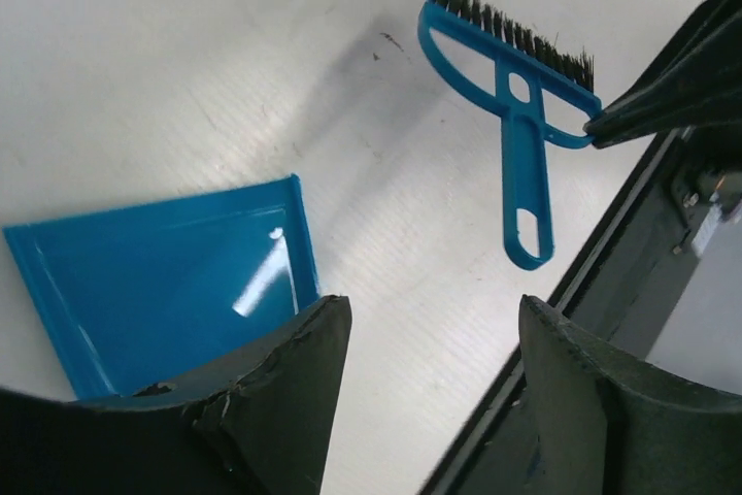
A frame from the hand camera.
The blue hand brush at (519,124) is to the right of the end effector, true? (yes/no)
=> yes
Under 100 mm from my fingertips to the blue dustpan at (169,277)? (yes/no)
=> no
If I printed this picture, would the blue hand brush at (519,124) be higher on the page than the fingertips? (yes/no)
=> yes
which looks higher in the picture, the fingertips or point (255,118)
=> point (255,118)
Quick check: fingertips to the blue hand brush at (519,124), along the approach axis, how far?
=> 87 mm
